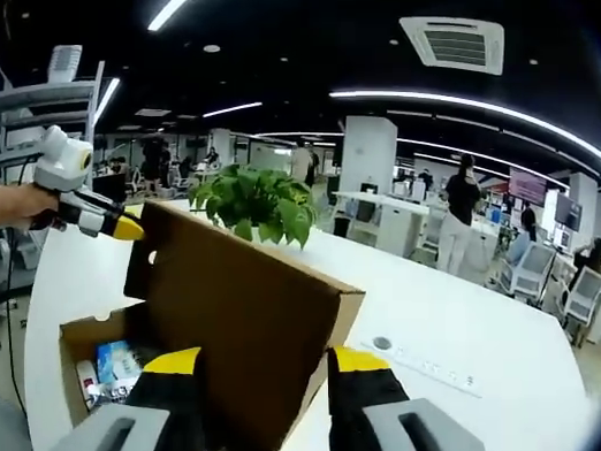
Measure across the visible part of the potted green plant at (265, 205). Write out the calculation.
Real size ~ 37.2 cm
Edge pixels: (189, 194), (314, 212)
Size in the image = sqrt((314 - 189)**2 + (212 - 194)**2) = 126 px
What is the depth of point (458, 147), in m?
4.107
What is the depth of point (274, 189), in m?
0.627
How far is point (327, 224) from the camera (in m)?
4.188
